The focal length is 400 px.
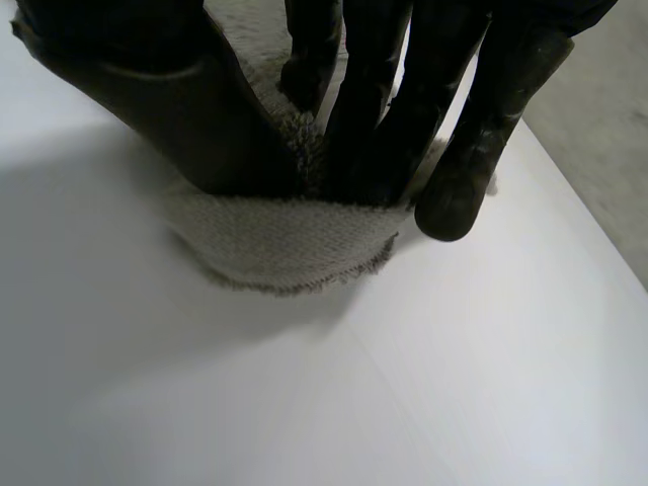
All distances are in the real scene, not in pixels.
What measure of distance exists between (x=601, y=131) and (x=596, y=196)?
0.090 metres

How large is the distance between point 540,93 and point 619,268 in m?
0.256

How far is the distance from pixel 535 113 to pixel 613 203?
162mm

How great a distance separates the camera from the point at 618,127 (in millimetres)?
514

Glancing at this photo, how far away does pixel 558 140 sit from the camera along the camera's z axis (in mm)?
556

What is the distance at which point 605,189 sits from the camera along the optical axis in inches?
21.40

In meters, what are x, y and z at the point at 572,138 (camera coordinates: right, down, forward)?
(0.348, -0.140, 0.546)

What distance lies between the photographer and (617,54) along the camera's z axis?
1.610 ft

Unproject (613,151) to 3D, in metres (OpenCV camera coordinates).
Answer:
(0.389, -0.117, 0.525)

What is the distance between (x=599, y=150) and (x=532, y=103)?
10.9cm

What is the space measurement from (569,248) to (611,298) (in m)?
0.075

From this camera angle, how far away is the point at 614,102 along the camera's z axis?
50.7 centimetres

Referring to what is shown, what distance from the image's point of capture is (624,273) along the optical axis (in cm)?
51.6

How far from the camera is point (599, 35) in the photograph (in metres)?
0.493

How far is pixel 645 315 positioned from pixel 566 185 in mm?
187

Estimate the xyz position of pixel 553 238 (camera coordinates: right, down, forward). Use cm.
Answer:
(22.5, -0.1, 38.3)

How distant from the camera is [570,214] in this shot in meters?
0.478

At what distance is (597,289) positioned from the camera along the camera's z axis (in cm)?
40.4
